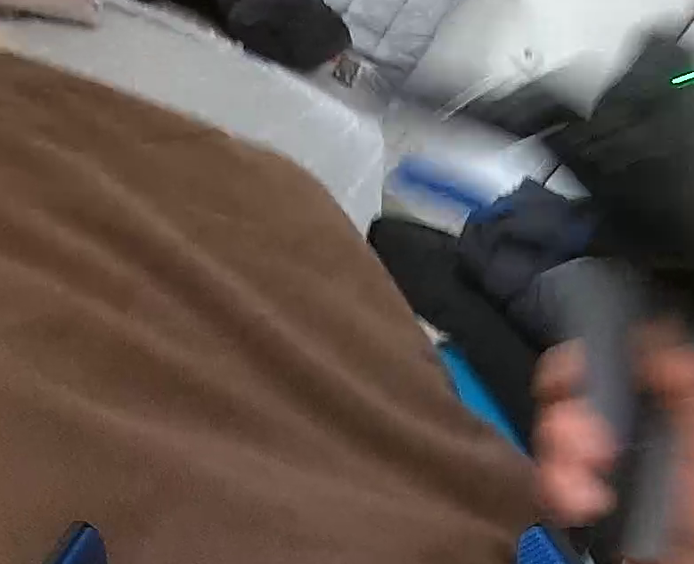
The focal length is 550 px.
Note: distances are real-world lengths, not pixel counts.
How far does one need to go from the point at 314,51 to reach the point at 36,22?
687mm

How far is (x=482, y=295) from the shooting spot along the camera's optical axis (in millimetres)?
485

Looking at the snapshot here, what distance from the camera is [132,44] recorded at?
0.764 m

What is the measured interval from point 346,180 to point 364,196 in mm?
37

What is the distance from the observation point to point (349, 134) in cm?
105.0

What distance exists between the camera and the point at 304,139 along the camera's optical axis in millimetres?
856

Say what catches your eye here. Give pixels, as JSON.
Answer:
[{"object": "blue chair", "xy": [469, 394]}, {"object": "large brown garment", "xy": [153, 376]}]

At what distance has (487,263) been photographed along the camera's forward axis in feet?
1.503

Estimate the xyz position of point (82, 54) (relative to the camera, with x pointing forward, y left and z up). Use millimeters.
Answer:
(628, 340, 318)

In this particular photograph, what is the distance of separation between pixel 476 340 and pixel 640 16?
6.025 feet

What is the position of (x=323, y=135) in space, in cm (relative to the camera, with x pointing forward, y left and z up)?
(94.1, 3.8, 25.8)

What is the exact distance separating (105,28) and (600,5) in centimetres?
167.6

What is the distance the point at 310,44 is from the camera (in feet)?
3.879

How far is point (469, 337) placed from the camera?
51.3cm

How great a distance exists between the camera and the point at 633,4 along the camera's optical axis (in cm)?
162.9
